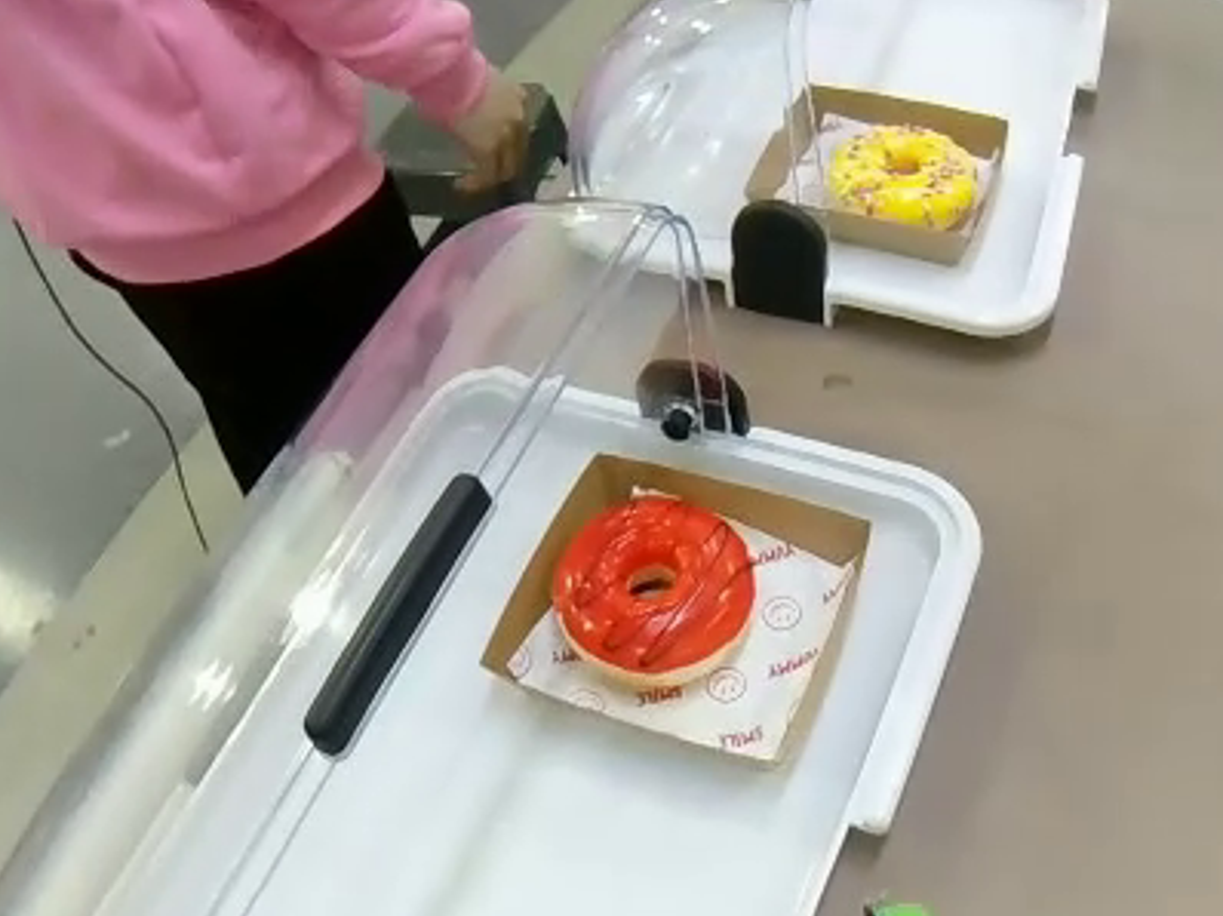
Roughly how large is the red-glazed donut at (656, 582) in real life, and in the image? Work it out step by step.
Physical size ~ 8.9 cm
Opposite edges: (589, 658), (723, 523)
Apparent size = sqrt((723 - 589)**2 + (658 - 523)**2) = 190 px
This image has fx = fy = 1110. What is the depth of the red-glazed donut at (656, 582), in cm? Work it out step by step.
Depth = focal length * physical size / apparent size = 1110 * 8.9 / 190 = 52.0 cm
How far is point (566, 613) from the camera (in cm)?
49.9
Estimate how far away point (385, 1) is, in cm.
63.7
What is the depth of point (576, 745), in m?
0.496
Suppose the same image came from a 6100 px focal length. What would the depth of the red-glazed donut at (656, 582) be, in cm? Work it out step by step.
Depth = focal length * physical size / apparent size = 6100 * 8.9 / 190 = 285.7 cm
